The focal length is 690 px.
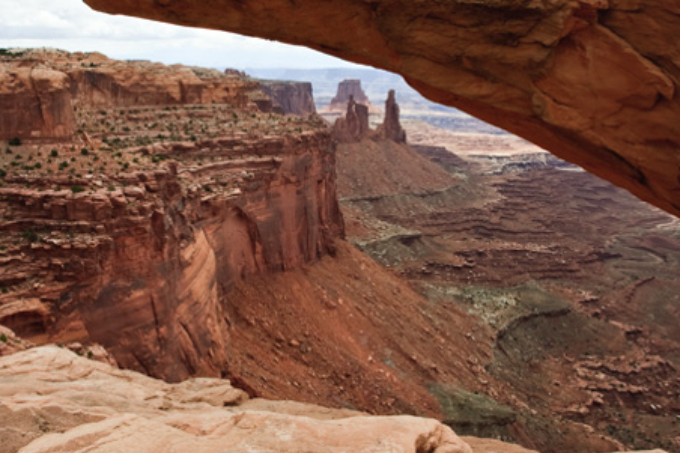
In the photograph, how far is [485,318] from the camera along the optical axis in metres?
46.9

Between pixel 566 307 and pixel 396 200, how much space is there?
1341 inches

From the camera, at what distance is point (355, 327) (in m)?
36.8

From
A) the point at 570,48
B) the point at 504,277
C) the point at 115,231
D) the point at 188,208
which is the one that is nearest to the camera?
the point at 570,48

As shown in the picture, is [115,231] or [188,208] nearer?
[115,231]

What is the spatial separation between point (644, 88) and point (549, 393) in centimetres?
3040

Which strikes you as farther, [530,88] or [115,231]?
[115,231]

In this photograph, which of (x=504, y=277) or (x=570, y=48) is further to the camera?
(x=504, y=277)

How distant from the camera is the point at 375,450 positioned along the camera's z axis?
22.4 feet

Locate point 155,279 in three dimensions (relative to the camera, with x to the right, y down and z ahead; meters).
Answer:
(-6.70, 1.90, 24.37)

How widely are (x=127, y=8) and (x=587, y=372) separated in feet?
121

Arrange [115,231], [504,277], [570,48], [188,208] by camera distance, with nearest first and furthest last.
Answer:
[570,48], [115,231], [188,208], [504,277]

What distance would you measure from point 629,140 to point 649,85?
1.09 metres

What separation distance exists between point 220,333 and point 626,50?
72.8 ft

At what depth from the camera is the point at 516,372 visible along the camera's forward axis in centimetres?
3973

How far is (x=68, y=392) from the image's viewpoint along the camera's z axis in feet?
29.4

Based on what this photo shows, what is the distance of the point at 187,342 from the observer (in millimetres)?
25406

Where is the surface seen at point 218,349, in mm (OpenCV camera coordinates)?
(-4940, 4980, 27433)

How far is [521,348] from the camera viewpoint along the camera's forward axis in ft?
142

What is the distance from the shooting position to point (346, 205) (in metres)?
74.7

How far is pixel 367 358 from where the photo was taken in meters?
33.9

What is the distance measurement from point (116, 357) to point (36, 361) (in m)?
13.1

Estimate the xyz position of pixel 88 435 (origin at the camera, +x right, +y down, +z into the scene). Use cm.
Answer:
(-259, 214, 685)
